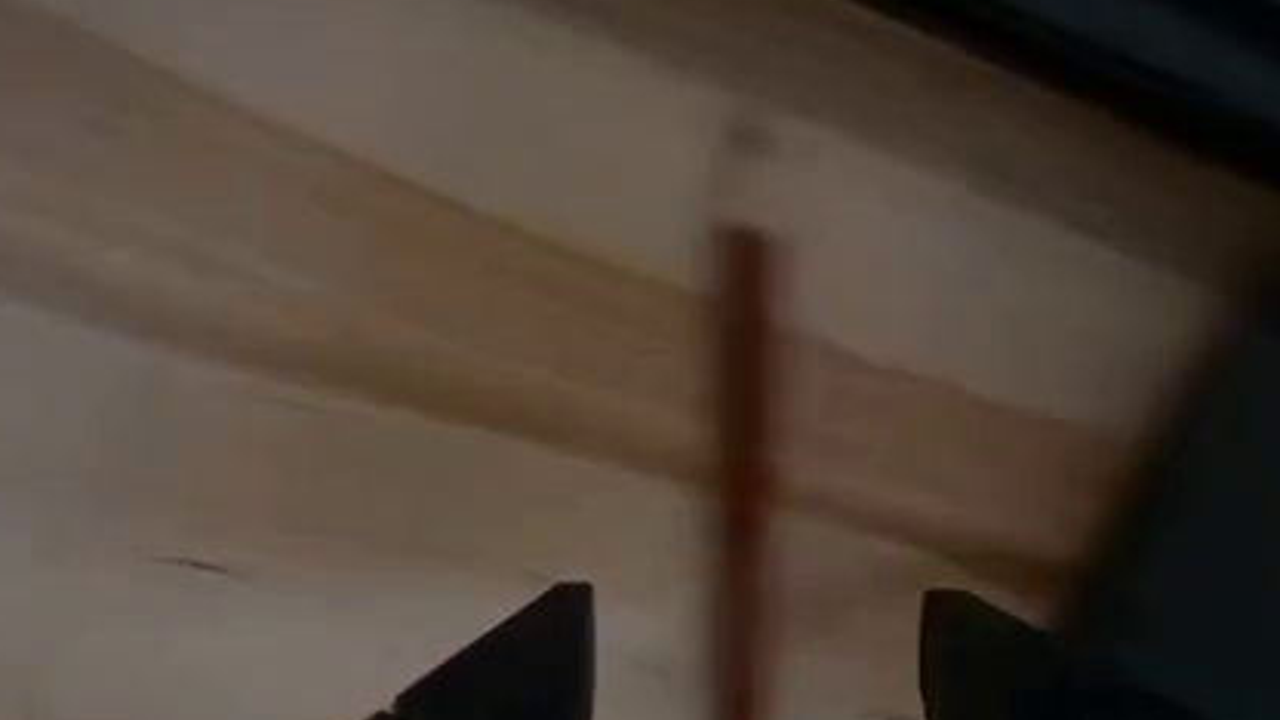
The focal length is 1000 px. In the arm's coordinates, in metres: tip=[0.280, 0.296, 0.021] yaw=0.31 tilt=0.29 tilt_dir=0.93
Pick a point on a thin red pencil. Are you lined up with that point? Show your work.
Thin red pencil: pixel (749, 580)
Spot straight below the gripper: (696, 561)
Gap right in the image ~ 0.009 m
Gap up in the image ~ -0.003 m
Image right, in the arm's axes = (cos(yaw), sin(yaw)) = (cos(0.31), sin(0.31)) = (0.952, 0.305)
Image up, in the arm's axes = (-sin(yaw), cos(yaw)) = (-0.305, 0.952)
Move = gap right * image right + gap up * image up = 0.009 * (0.952, 0.305) + (-0.003) * (-0.305, 0.952) = (0.009, 0.000) m
Target = tip + move = (0.280, 0.296) + (0.009, 0.000) = (0.289, 0.296) m
Length of the move = sqrt(0.009**2 + 0.000**2) = 0.009 m
Lined up (within 0.02 m)? 0.009 < 0.02, so yes
